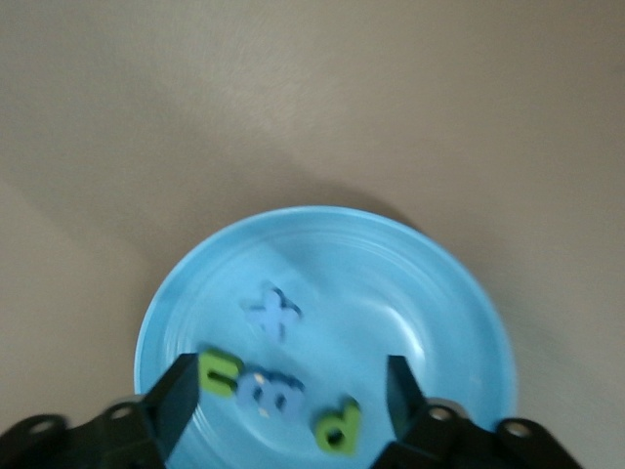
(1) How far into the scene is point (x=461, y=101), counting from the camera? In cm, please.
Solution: 19.5
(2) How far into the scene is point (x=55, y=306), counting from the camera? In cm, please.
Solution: 22.5
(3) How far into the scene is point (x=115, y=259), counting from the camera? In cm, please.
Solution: 21.8
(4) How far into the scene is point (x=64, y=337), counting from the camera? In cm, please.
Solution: 22.8
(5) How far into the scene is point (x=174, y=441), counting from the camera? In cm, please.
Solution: 12.9
